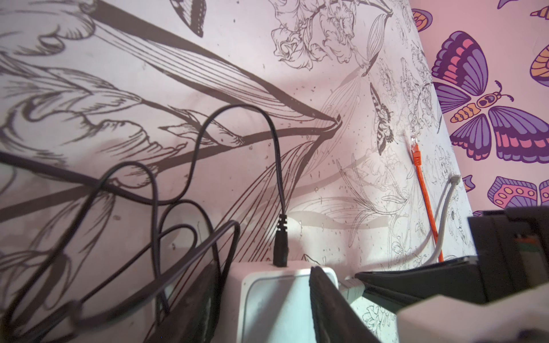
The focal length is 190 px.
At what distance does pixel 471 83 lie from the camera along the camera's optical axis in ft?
1.510

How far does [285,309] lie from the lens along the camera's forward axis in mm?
89

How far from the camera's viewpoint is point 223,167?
0.112 m

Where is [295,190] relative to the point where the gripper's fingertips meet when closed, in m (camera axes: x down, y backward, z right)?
(-0.035, -0.048, 0.024)

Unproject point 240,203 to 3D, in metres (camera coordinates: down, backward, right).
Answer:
(0.020, -0.114, -0.014)

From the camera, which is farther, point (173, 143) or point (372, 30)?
point (372, 30)

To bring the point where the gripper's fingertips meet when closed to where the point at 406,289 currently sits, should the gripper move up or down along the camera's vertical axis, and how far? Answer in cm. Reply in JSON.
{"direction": "down", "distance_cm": 2.3}

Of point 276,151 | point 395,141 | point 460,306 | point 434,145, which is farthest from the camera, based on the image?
point 434,145

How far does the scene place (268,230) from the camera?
0.123 meters

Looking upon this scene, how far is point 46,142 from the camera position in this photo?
0.072 metres

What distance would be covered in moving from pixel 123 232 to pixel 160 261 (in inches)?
0.78

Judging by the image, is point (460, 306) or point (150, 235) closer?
point (460, 306)

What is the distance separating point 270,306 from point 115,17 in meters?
0.145

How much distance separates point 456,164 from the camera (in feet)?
1.534

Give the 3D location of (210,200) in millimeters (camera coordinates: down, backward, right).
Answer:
(16, -104, -29)

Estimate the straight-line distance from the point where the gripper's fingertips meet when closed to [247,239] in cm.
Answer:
2.4

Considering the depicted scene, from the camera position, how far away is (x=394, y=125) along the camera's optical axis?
278mm

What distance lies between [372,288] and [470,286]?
58 millimetres

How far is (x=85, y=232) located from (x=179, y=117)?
0.199ft

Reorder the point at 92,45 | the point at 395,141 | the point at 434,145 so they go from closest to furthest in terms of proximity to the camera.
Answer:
the point at 92,45
the point at 395,141
the point at 434,145

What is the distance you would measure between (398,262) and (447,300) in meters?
0.181

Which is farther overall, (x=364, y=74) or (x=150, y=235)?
(x=364, y=74)

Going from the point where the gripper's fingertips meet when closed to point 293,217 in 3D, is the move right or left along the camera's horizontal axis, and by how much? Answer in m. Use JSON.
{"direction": "right", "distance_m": 0.022}

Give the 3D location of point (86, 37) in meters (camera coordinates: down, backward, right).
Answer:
(-0.054, -0.084, -0.077)

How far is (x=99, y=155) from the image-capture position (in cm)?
8.0

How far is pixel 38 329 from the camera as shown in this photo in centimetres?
6.4

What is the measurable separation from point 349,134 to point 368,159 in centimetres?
4.0
